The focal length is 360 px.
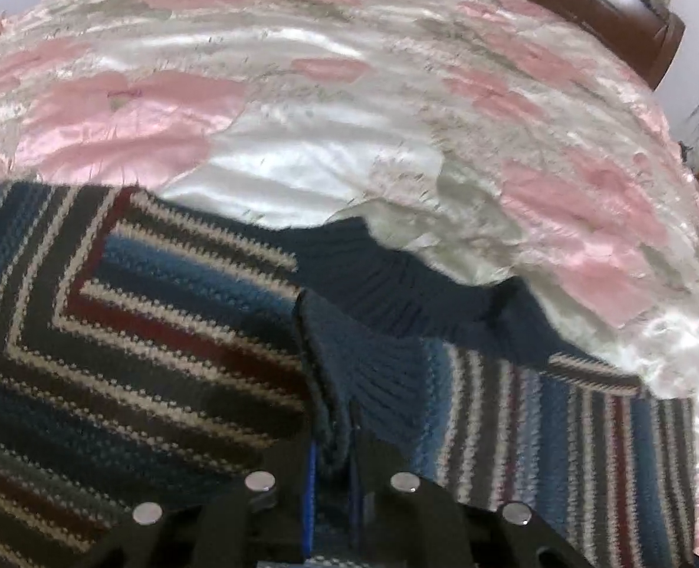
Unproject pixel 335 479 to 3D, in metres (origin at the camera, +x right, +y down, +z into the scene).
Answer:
(-0.004, 0.058, 0.097)

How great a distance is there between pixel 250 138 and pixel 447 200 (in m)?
0.157

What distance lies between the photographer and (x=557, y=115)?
0.474 m

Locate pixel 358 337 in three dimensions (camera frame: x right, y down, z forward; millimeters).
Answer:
(5, 26, 180)

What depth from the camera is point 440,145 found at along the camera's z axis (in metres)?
0.313

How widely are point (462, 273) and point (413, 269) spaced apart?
1.69 inches

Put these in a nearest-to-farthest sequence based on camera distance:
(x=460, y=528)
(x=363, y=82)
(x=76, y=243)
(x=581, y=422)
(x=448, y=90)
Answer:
(x=460, y=528), (x=76, y=243), (x=581, y=422), (x=363, y=82), (x=448, y=90)

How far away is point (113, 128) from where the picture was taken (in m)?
0.214

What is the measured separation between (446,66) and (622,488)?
1.702ft

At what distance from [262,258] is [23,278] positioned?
0.460 ft

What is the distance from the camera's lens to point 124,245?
171 mm

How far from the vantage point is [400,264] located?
8.92 inches

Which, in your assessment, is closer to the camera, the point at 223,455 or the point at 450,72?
the point at 223,455

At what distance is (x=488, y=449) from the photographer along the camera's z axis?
0.581 feet

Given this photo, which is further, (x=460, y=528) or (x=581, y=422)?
(x=581, y=422)

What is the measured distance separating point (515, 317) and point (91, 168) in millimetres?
307

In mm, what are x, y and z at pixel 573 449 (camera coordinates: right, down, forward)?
(151, 104, 188)

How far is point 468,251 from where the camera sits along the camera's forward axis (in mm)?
259

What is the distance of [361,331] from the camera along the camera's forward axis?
0.186 meters

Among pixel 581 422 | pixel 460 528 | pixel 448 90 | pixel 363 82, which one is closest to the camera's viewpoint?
pixel 460 528

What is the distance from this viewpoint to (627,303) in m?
0.287

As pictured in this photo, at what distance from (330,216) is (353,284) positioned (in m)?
0.052

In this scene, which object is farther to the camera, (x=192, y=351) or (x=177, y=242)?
(x=177, y=242)
